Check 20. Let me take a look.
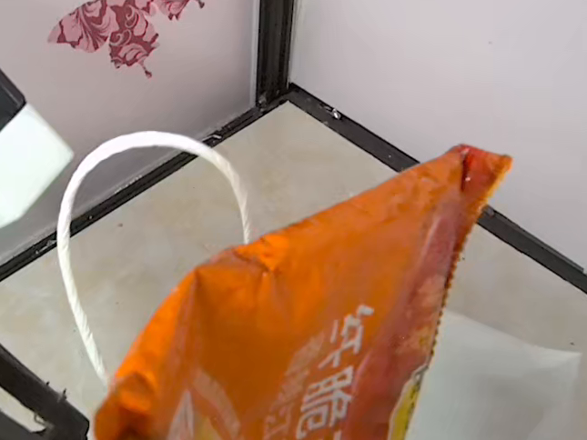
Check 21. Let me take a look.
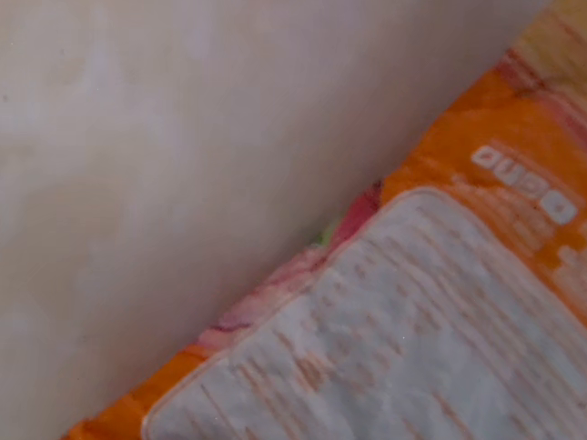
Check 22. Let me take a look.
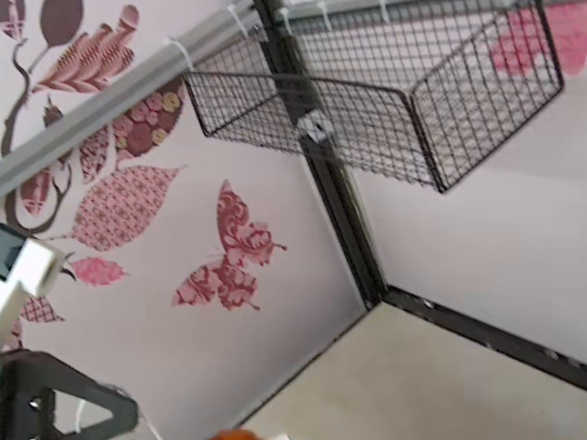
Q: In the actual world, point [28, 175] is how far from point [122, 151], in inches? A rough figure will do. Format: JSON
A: {"value_in": 5}
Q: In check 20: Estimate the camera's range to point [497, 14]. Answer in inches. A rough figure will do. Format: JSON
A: {"value_in": 24}
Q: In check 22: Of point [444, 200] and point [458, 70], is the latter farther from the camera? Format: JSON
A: {"value": false}
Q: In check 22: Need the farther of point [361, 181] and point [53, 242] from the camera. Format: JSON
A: {"value": "point [361, 181]"}
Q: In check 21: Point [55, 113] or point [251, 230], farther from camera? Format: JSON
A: {"value": "point [251, 230]"}
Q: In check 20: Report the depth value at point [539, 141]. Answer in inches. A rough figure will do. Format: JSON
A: {"value_in": 25}
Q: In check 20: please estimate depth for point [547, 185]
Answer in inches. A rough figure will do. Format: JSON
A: {"value_in": 25}
